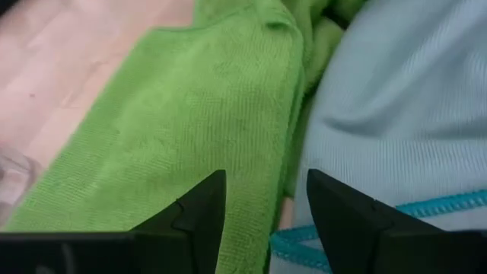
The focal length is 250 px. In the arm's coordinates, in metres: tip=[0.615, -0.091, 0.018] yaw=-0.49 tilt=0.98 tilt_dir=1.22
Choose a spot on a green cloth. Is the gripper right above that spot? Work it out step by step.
Green cloth: pixel (192, 116)
Where the gripper would land: (270, 188)
Error right in the picture ≈ -0.039 m
Error up in the picture ≈ 0.041 m
Picture right, in the arm's axes = (cos(yaw), sin(yaw)) = (cos(-0.49), sin(-0.49)) = (0.882, -0.471)
Picture up, in the arm's axes = (-sin(yaw), cos(yaw)) = (0.471, 0.882)
Move = error right · picture right + error up · picture up = -0.039 · (0.882, -0.471) + 0.041 · (0.471, 0.882) = (-0.015, 0.055) m
Goal = tip + move = (0.615, -0.091) + (-0.015, 0.055) = (0.600, -0.036) m
Length of the move = √((-0.015)² + 0.055²) = 0.057 m
Lined up (within 0.02 m)? 0.057 ≥ 0.02, so no
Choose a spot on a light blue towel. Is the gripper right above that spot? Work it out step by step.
Light blue towel: pixel (396, 139)
Where the gripper would land: (270, 188)
Error right in the picture ≈ 0.060 m
Error up in the picture ≈ 0.016 m
Picture right, in the arm's axes = (cos(yaw), sin(yaw)) = (cos(-0.49), sin(-0.49)) = (0.882, -0.471)
Picture up, in the arm's axes = (-sin(yaw), cos(yaw)) = (0.471, 0.882)
Move = error right · picture right + error up · picture up = 0.060 · (0.882, -0.471) + 0.016 · (0.471, 0.882) = (0.060, -0.014) m
Goal = tip + move = (0.615, -0.091) + (0.060, -0.014) = (0.675, -0.105) m
Length of the move = √(0.060² + (-0.014)²) = 0.062 m
Lined up (within 0.02 m)? 0.062 ≥ 0.02, so no
